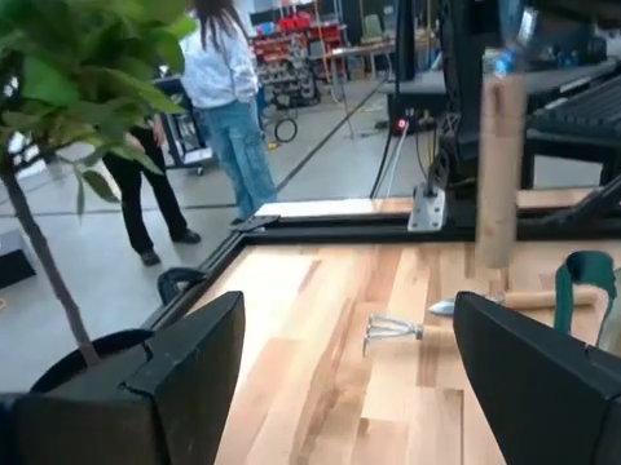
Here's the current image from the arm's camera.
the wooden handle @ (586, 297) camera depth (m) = 0.452
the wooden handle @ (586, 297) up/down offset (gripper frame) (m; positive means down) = 0.162
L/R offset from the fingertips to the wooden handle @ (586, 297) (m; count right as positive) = 0.286
